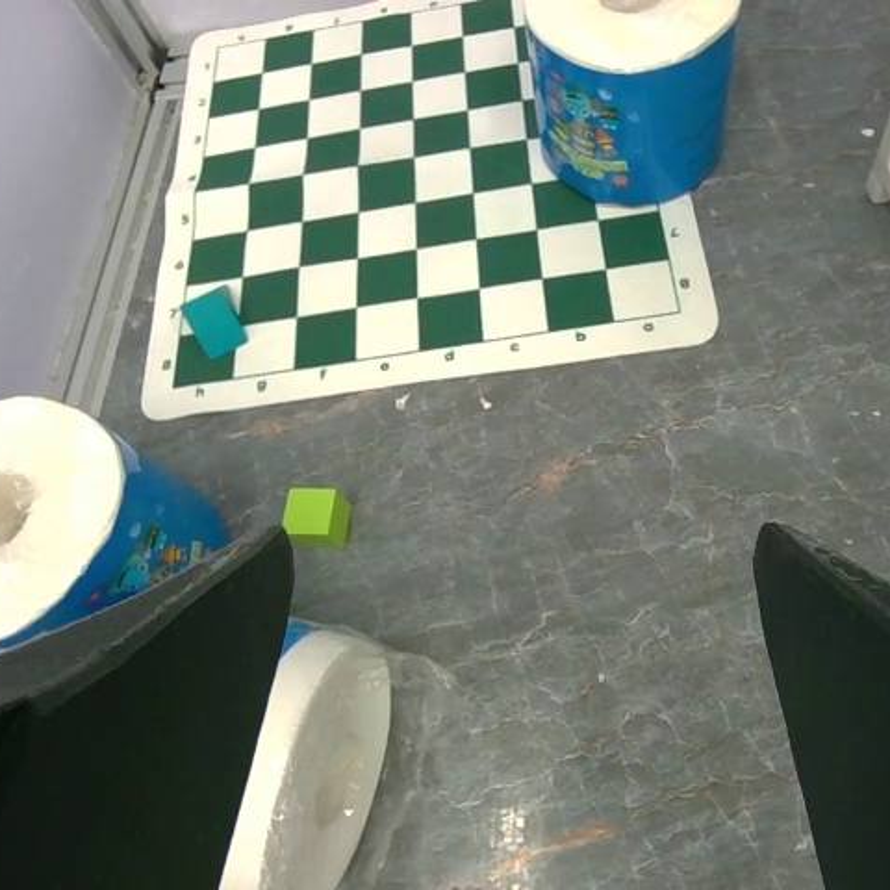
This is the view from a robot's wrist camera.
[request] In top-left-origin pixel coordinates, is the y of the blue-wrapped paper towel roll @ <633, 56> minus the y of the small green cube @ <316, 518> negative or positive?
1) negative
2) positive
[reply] 1
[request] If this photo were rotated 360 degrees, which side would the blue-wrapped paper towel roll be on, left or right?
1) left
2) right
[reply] 2
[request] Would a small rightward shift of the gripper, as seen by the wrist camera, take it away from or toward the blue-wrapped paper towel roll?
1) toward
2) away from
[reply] 1
